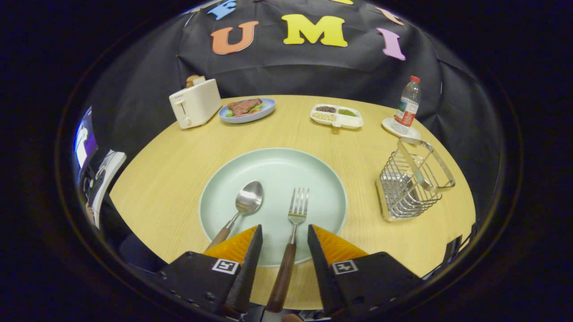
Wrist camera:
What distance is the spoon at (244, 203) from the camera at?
~7.2 inches.
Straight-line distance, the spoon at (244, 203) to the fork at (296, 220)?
~2.9 inches.
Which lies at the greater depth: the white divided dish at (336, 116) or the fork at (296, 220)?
The white divided dish.
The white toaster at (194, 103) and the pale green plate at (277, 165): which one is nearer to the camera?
The pale green plate.
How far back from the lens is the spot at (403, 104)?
~11.4 inches.
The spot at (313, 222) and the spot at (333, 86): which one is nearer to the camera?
The spot at (313, 222).
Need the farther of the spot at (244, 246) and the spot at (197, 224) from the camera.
The spot at (197, 224).
